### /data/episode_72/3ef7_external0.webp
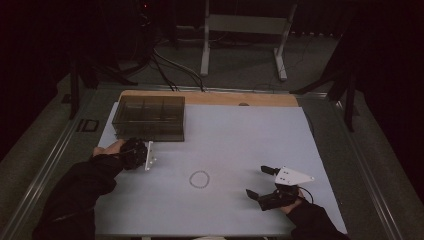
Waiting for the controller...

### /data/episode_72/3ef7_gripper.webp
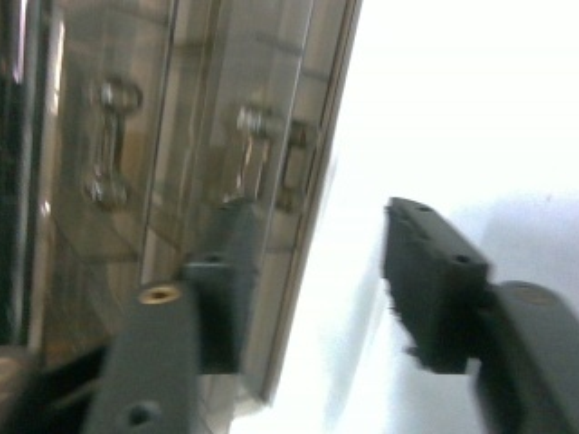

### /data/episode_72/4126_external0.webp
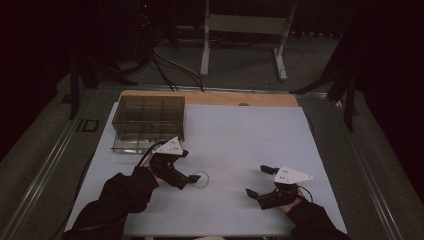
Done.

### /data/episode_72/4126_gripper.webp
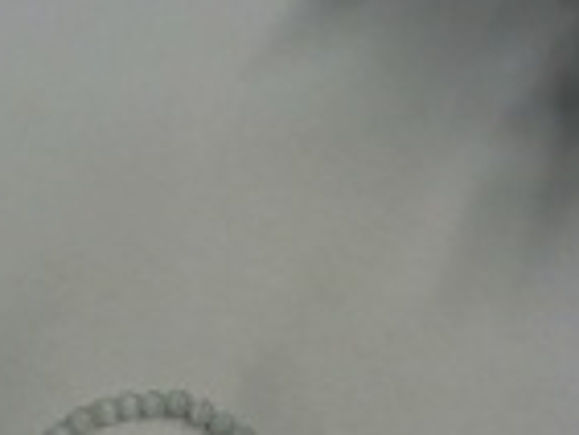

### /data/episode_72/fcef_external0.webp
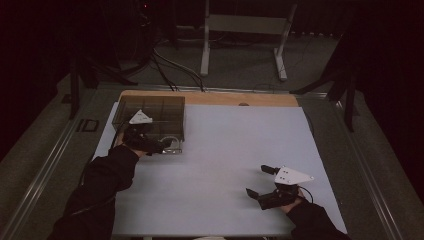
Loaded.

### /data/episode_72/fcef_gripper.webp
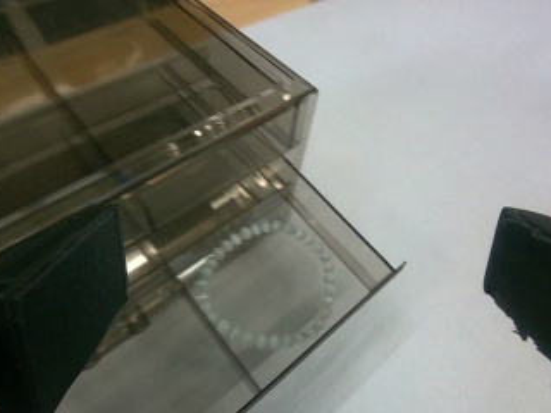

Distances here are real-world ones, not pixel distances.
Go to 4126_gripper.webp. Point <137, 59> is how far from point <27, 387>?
The distance is about 4.6in.
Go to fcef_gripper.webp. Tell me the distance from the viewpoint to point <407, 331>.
About 8.2in from the camera.
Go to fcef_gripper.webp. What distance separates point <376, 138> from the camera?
Maybe 11.4in.
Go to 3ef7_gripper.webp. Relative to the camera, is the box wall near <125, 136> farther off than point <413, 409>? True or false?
false
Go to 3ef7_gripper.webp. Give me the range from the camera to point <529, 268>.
The camera is 4.3in from point <529, 268>.
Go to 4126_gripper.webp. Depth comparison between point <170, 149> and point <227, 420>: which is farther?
Point <170, 149>.
